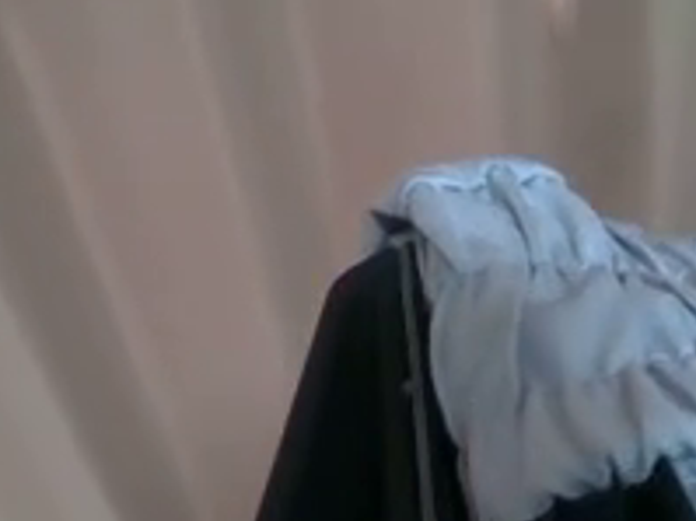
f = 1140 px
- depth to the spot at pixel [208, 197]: 863 millimetres
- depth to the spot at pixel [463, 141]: 934 millimetres
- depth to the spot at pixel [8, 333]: 838 millimetres
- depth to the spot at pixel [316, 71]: 852 millimetres
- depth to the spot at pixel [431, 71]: 896 millimetres
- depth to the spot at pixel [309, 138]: 875 millimetres
